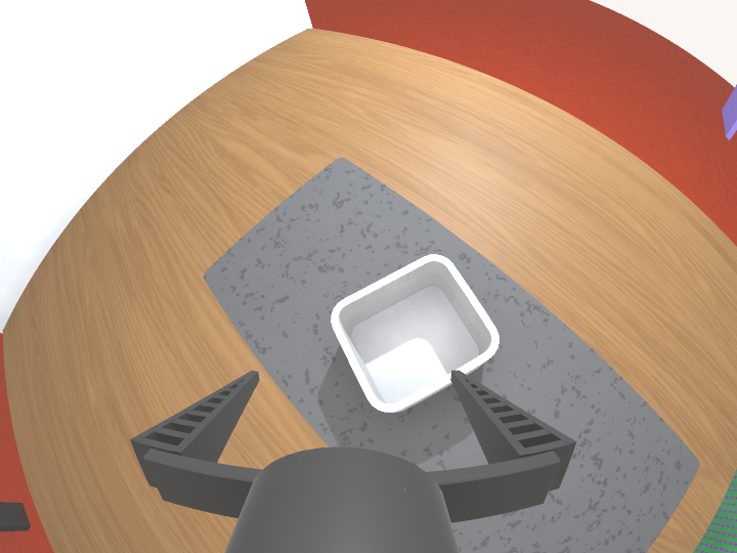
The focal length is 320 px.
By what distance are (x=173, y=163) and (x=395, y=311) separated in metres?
0.496

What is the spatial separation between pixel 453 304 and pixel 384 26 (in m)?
2.440

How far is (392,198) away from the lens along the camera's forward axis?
369 millimetres

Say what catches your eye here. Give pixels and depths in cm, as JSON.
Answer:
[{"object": "bin", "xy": [414, 333], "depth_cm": 29.6}]

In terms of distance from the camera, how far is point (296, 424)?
278 mm

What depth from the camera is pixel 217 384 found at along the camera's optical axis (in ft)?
1.001

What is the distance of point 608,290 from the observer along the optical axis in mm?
280

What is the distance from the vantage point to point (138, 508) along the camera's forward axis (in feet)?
0.809

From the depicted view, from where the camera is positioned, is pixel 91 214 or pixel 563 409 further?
pixel 91 214

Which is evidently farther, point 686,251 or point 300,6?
point 300,6

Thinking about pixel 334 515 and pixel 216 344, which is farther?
pixel 216 344

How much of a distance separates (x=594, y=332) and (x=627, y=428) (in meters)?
0.110

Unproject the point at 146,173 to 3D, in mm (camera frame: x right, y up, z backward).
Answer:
(-437, 203, -499)

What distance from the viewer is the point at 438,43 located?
162.3cm

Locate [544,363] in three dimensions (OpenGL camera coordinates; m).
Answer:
(0.168, -0.083, -0.265)

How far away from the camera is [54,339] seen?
376 mm

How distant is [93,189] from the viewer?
526 millimetres

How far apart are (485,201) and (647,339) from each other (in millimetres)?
251
